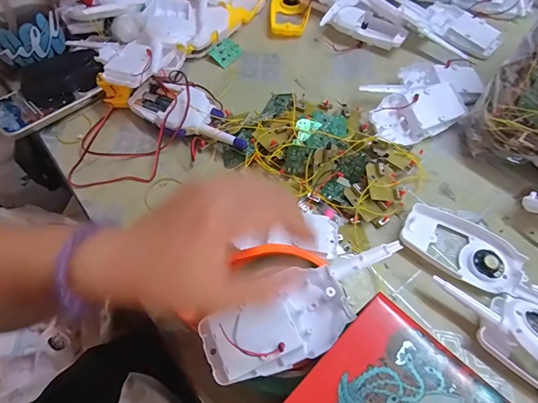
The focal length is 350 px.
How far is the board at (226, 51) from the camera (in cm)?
50.8
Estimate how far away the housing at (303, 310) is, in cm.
26.2
